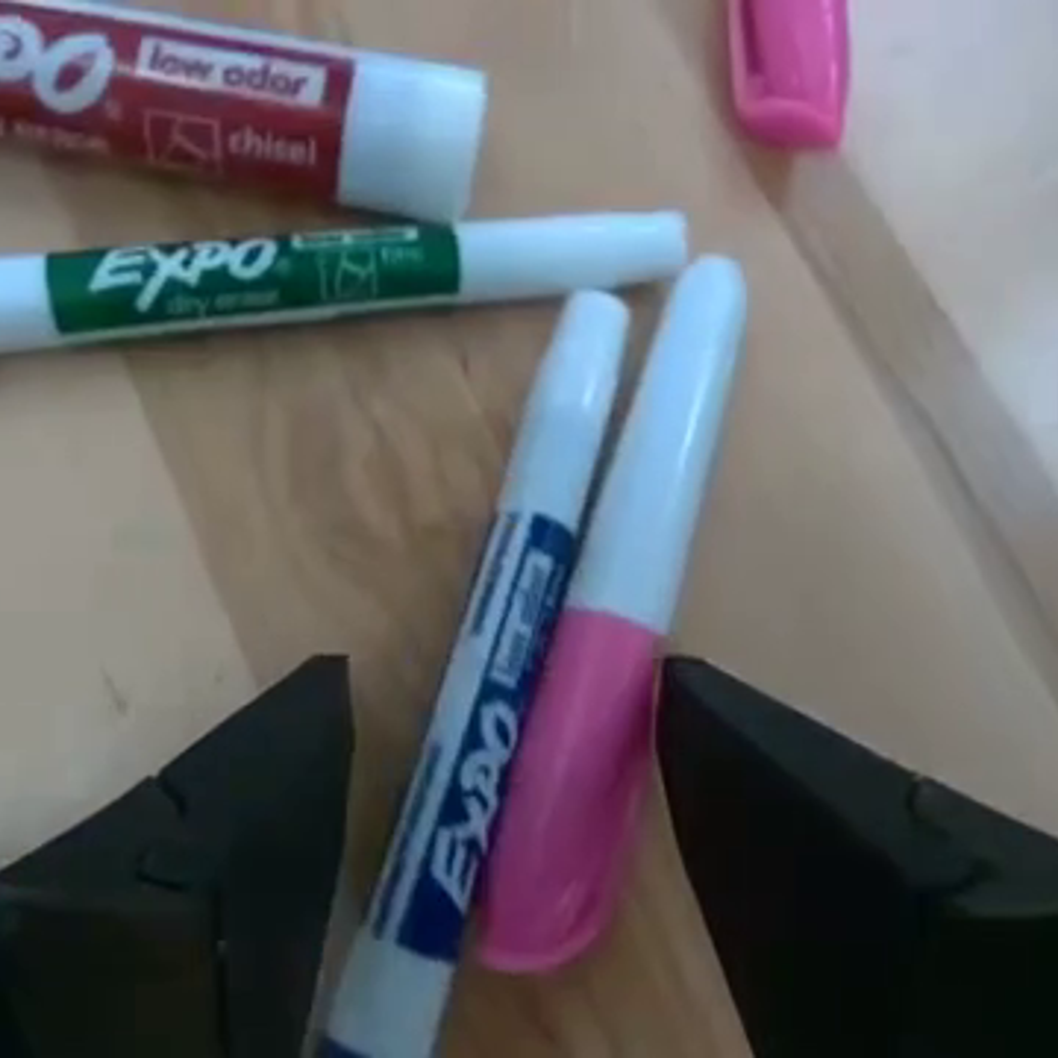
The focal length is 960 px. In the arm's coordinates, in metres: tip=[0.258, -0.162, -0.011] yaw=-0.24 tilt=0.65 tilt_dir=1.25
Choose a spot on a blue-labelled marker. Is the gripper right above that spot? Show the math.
Blue-labelled marker: at (489, 692)
Spot straight below the gripper: (512, 704)
Offset right in the image ~ -0.004 m
Offset up in the image ~ 0.000 m
Image right, in the arm's axes = (cos(yaw), sin(yaw)) = (cos(-0.24), sin(-0.24)) = (0.971, -0.238)
Image up, in the arm's axes = (-sin(yaw), cos(yaw)) = (0.238, 0.971)
Move = offset right * image right + offset up * image up = -0.004 * (0.971, -0.238) + 0.000 * (0.238, 0.971) = (-0.004, 0.001) m
New position = tip + move = (0.258, -0.162) + (-0.004, 0.001) = (0.254, -0.161) m
Length of the move = sqrt((-0.004)**2 + 0.001**2) = 0.004 m
Lined up (within 0.02 m)? 0.004 < 0.02, so yes
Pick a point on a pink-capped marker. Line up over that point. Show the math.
Pink-capped marker: at (609, 733)
Spot straight below the gripper: (512, 704)
Offset right in the image ~ 0.009 m
Offset up in the image ~ -0.004 m
Image right, in the arm's axes = (cos(yaw), sin(yaw)) = (cos(-0.24), sin(-0.24)) = (0.971, -0.238)
Image up, in the arm's axes = (-sin(yaw), cos(yaw)) = (0.238, 0.971)
Move = offset right * image right + offset up * image up = 0.009 * (0.971, -0.238) + (-0.004) * (0.238, 0.971) = (0.008, -0.006) m
New position = tip + move = (0.258, -0.162) + (0.008, -0.006) = (0.266, -0.168) m
Length of the move = sqrt(0.008**2 + (-0.006)**2) = 0.010 m
Already lined up (within 0.02 m)? 0.010 < 0.02, so yes
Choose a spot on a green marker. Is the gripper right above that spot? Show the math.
Green marker: at (66, 295)
Spot straight below the gripper: (512, 704)
Offset right in the image ~ -0.051 m
Offset up in the image ~ 0.044 m
Image right, in the arm's axes = (cos(yaw), sin(yaw)) = (cos(-0.24), sin(-0.24)) = (0.971, -0.238)
Image up, in the arm's axes = (-sin(yaw), cos(yaw)) = (0.238, 0.971)
Move = offset right * image right + offset up * image up = -0.051 * (0.971, -0.238) + 0.044 * (0.238, 0.971) = (-0.039, 0.055) m
New position = tip + move = (0.258, -0.162) + (-0.039, 0.055) = (0.219, -0.107) m
Length of the move = sqrt((-0.039)**2 + 0.055**2) = 0.067 m
Lined up (within 0.02 m)? 0.067 >= 0.02, so no
